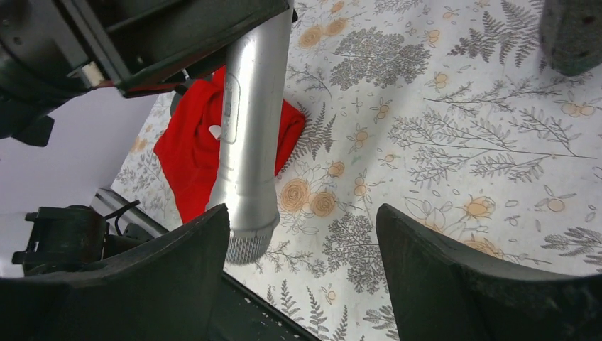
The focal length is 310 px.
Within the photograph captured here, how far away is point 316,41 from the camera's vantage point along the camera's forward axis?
0.427 metres

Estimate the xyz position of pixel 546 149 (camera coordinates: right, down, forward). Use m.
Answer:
(0.182, -0.018, 0.228)

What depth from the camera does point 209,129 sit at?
0.447 metres

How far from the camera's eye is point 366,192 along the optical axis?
11.74 inches

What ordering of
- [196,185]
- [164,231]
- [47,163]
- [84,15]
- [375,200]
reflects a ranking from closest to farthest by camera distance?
1. [84,15]
2. [375,200]
3. [196,185]
4. [164,231]
5. [47,163]

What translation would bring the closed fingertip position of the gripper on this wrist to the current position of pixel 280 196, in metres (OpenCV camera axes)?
(-0.027, 0.008, 0.209)

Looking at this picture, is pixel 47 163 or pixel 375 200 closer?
pixel 375 200

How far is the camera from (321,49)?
41.5 cm

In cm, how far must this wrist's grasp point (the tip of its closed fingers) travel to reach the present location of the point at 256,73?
7.3

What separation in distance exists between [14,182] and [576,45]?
78.4 cm

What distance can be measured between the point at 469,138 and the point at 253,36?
0.204 metres

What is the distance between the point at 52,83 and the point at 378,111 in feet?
0.884

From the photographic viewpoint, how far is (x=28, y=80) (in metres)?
0.160

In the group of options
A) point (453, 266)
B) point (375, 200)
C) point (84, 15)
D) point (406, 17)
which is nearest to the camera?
point (453, 266)

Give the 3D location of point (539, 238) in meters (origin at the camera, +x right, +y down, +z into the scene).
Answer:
(0.164, 0.045, 0.211)

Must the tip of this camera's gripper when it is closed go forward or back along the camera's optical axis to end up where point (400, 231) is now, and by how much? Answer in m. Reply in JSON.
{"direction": "back", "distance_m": 0.037}

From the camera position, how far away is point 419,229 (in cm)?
10.8

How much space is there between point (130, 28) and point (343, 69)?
0.280m

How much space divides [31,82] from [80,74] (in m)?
0.053

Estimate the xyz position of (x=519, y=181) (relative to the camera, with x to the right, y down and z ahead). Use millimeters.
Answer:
(163, 6, 230)

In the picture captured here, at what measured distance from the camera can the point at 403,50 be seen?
0.337 meters

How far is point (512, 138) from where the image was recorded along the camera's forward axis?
244 mm

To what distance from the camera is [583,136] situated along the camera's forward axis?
0.219 meters

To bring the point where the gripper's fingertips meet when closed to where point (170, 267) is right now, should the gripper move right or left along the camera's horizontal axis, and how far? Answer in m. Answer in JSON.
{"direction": "left", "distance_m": 0.037}

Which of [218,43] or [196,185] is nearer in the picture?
[218,43]

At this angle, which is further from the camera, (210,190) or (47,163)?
(47,163)

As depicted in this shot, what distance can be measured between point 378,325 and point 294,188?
0.536ft
